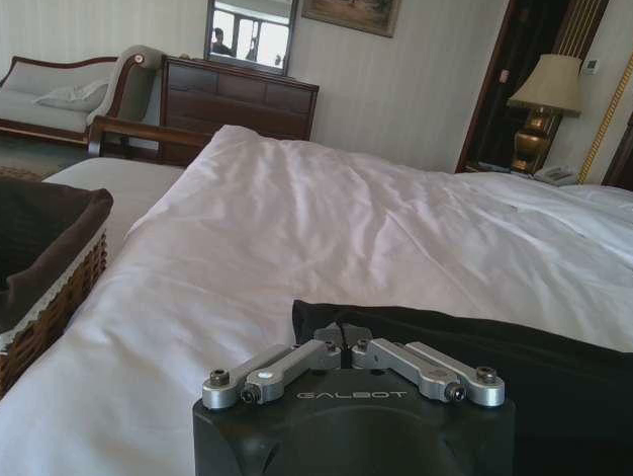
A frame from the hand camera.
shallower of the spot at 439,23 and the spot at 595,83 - The spot at 595,83.
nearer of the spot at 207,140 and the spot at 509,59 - The spot at 207,140.
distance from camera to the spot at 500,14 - 3.5 metres.
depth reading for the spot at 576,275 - 0.8 metres.
